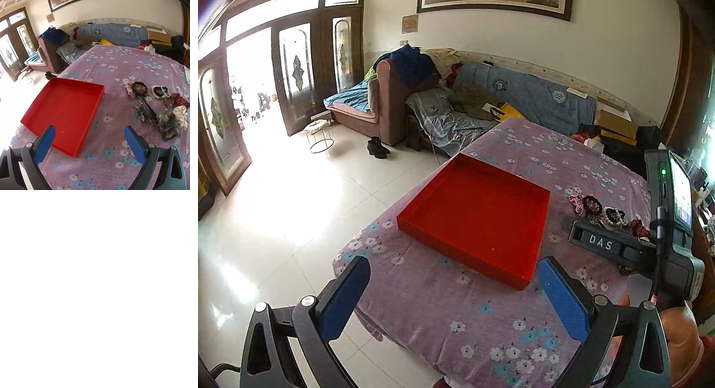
Say whether the red tray @ 65,108 is located less than 70 cm from the camera that shot this. yep
Point 138,128 is how far from the camera, in cm? 22.1
distance camera point 99,25
In cm, please. 136.7
Between point 122,172 and point 115,113, how much farther out is the latter, in cm? 11.3
